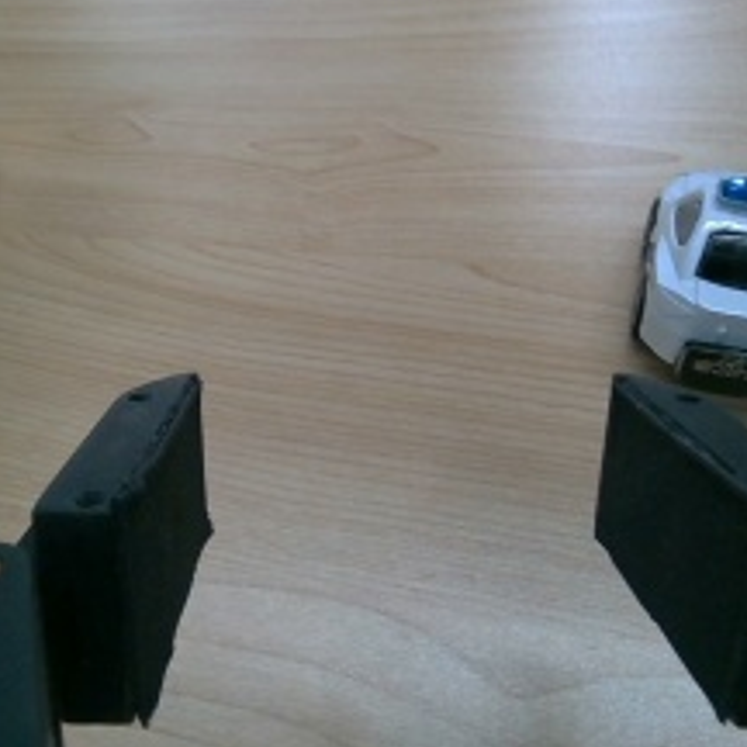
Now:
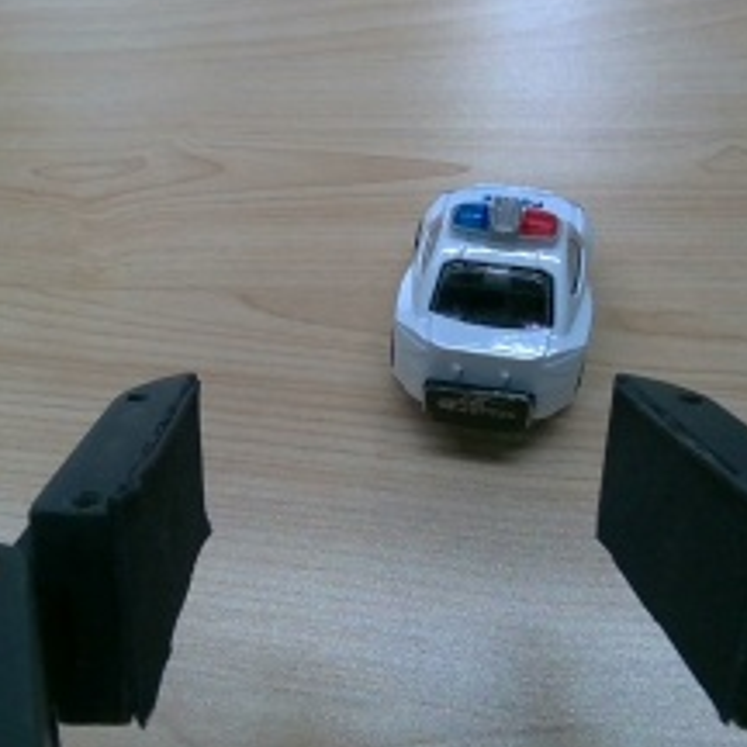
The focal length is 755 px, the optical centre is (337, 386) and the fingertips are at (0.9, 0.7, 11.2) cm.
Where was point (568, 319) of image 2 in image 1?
out of view
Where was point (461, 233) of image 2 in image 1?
[728, 205]
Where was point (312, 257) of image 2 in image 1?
[536, 233]
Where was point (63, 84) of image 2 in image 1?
[271, 68]
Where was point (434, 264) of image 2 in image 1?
[699, 234]
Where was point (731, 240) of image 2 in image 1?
out of view
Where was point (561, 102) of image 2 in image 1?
out of view
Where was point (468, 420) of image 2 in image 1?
[716, 383]
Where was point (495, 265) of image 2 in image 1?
out of view
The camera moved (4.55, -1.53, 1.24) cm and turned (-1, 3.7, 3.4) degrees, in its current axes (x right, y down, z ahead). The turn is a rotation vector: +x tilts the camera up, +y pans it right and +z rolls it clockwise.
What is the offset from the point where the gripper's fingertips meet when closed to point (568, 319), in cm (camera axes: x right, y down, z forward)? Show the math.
In image 1: out of view, so can't triangulate
Depth ≈ 14.7 cm
Right of the camera = (x − centre x) × depth ÷ focal length = (568 − 337) × 14.7 ÷ 755 = 4.5 cm
Down from the camera = (y − centre y) × depth ÷ focal length = (319 − 386) × 14.7 ÷ 755 = -1.3 cm
From the fingertips = (right, down, depth) − fingertips = (4.5, -1.3, 14.7) − (0.9, 0.7, 11.2) = (3.6, -2.0, 3.5) cm
Between the fingers? no
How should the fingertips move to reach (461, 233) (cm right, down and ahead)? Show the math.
In image 1: (728, 205)
Lens distortion: small
With the camera's turn undone = (728, 205) rotated by (1, -3.7, -3.4) degrees = (658, 176)
Shift in x = 658 − 461 = 197 px
Pixels from centre = 658 − 337 = 321 px
Depth = (focal length × move right − pixels from centre × move ahead) ÷ shift = (755 × 4.55 − 321 × 1.24) ÷ 197 = (3435.25 − 398.04) ÷ 197 = 3037.21 ÷ 197 = 15.4 cm
Right of the camera = (x − centre x) × depth ÷ focal length = (461 − 337) × 15.4 ÷ 755 = 2.5 cm
Down from the camera = (y − centre y) × depth ÷ focal length = (233 − 386) × 15.4 ÷ 755 = -3.1 cm
From the fingertips = (right, down, depth) − fingertips = (2.5, -3.1, 15.4) − (0.9, 0.7, 11.2) = (1.6, -3.8, 4.2) cm
Between the fingers? no
